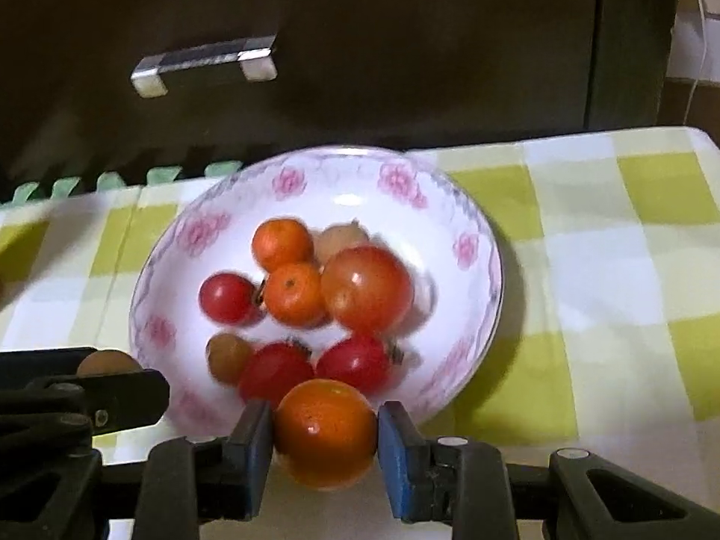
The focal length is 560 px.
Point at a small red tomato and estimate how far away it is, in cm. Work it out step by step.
Position in the image: (225, 296)
Edge pixels: (199, 298), (255, 298)
Apparent span = 255 - 199 = 56 px
True span ≈ 2.8 cm
Depth = focal length * true span / apparent span = 560 * 2.8 / 56 = 28.0 cm
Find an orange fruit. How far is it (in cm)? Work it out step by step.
Position in the image: (324, 425)
Edge pixels: (324, 379), (324, 489)
Apparent span = 489 - 379 = 110 px
True span ≈ 2.8 cm
Depth = focal length * true span / apparent span = 560 * 2.8 / 110 = 14.3 cm
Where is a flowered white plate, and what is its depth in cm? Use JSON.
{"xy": [402, 202], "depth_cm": 29.3}
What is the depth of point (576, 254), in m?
0.267
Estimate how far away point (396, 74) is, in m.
0.301
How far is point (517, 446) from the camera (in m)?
0.222
